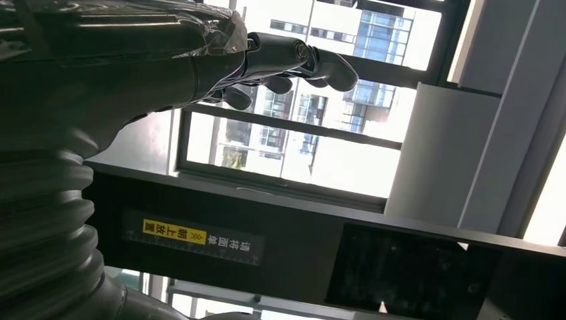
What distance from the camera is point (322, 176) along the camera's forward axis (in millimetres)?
2304

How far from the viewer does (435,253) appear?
37.6 centimetres

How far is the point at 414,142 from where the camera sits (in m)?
1.980

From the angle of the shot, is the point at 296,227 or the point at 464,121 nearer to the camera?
the point at 296,227

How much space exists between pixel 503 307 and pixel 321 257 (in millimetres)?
263

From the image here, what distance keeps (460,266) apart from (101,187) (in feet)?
1.597

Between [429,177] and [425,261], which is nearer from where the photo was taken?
[425,261]

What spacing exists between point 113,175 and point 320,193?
200.9cm

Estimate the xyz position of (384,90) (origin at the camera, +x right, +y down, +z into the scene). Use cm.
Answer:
(74.2, -50.5, 211.8)

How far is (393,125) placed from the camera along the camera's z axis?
2.137 m

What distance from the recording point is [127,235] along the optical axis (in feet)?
1.270

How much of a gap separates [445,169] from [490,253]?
1.810 m

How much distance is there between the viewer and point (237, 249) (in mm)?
384

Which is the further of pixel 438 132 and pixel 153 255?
pixel 438 132

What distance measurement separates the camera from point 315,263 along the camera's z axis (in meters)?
0.383

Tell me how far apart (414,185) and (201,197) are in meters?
1.944

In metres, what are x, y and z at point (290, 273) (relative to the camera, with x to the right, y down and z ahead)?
(0.009, 0.155, 0.387)

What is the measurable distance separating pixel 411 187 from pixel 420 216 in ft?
0.735

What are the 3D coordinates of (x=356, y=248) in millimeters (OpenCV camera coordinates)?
(95, 118, 376)

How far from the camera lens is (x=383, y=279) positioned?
384 millimetres

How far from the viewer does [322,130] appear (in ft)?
7.341
